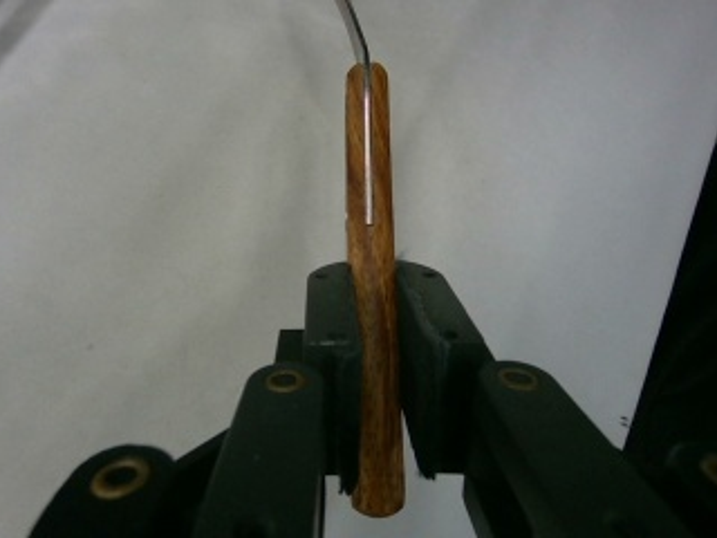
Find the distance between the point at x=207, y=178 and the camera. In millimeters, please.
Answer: 144 millimeters
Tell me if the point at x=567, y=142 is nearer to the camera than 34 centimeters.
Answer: yes
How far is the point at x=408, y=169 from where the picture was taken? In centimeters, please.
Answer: 15.4 centimeters
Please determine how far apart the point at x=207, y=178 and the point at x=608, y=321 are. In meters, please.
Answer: 0.128 meters
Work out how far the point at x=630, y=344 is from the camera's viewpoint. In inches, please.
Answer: 5.9 inches
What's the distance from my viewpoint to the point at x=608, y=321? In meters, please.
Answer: 0.150 meters
